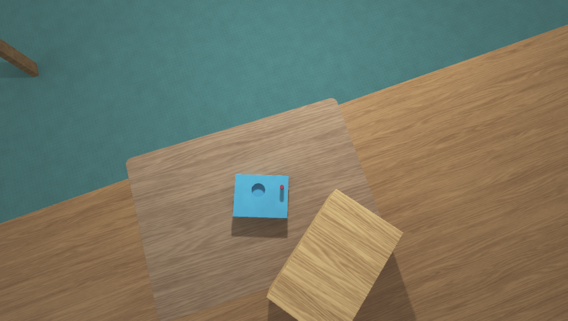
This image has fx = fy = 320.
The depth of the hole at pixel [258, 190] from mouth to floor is 1.0 centimetres.
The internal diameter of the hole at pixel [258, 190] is 3.3 centimetres.
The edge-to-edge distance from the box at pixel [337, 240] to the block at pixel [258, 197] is 5.3 centimetres.
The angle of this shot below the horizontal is 77 degrees.
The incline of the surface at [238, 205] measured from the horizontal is 0 degrees.
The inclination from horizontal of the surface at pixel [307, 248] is 0 degrees.
